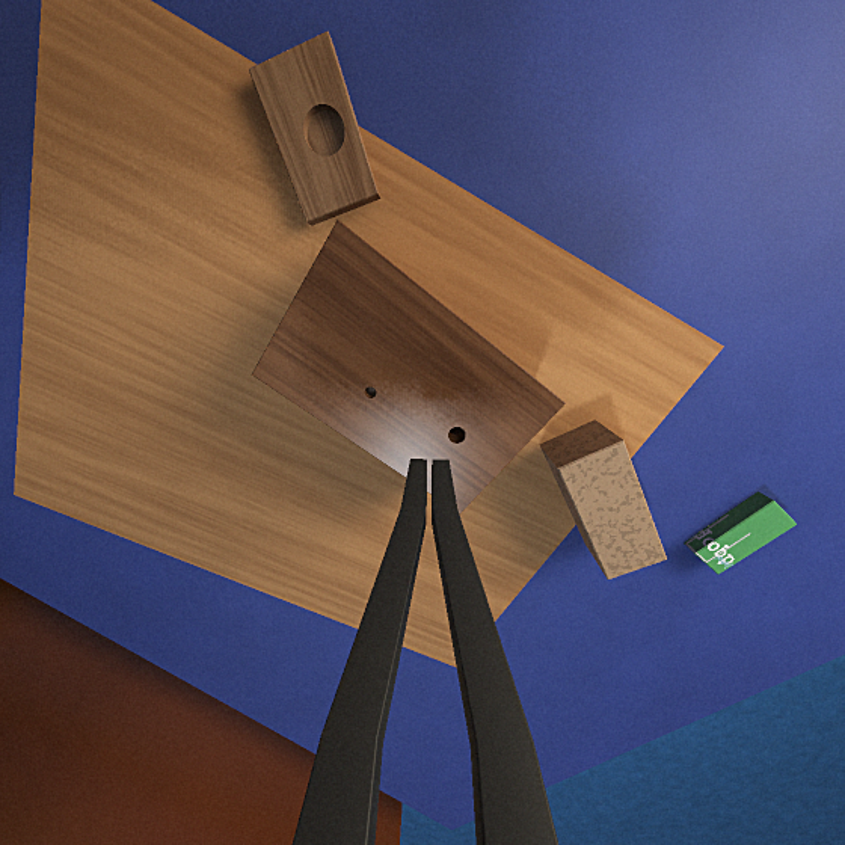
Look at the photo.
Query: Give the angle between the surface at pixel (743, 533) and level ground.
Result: 1°
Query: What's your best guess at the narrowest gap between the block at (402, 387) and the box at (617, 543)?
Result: 1.3 in
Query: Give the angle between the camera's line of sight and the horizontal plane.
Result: 70°
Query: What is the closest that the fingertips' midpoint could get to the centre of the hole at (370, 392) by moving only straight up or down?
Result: 1.4 in
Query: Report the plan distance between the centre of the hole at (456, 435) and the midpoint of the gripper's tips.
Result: 0.5 in
